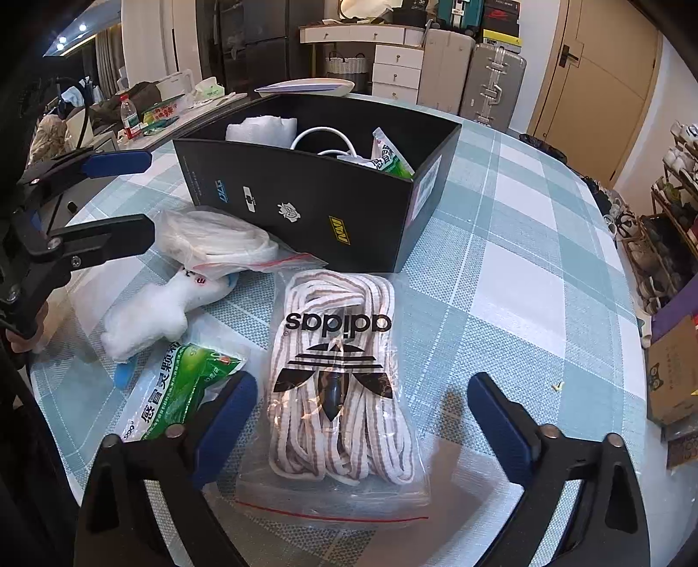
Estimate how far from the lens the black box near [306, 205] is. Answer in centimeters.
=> 12.8 cm.
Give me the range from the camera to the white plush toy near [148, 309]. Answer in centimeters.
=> 9.5 cm.
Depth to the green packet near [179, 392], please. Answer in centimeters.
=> 10.0 cm.
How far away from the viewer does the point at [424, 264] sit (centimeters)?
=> 17.0 cm.
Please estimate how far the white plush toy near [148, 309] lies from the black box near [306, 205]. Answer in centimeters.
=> 9.4 cm.
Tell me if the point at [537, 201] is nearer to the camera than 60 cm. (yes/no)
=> Yes.
